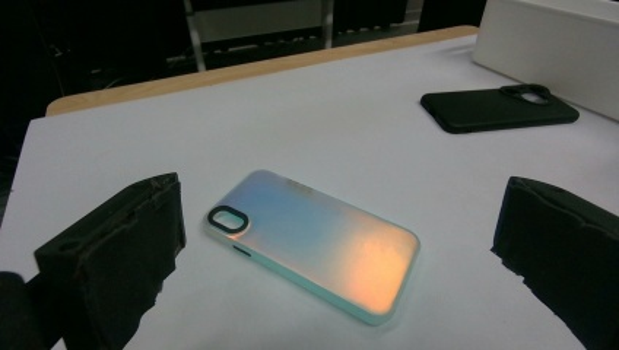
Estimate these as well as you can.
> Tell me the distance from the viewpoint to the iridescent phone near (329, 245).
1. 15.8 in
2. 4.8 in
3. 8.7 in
3
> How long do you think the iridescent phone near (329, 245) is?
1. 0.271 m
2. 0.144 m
2
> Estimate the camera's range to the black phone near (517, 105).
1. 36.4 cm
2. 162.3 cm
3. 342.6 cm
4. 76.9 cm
1
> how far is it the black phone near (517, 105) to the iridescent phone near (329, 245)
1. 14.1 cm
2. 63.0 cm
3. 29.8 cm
3
